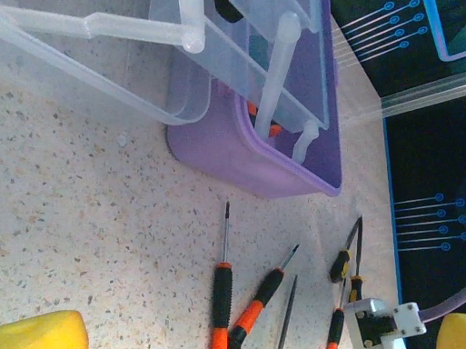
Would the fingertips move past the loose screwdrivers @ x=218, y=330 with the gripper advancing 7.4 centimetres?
No
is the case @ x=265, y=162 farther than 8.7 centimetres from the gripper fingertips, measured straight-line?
Yes
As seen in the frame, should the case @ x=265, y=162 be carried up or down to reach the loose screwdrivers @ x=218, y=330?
Down
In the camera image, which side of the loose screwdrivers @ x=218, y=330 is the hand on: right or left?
Right
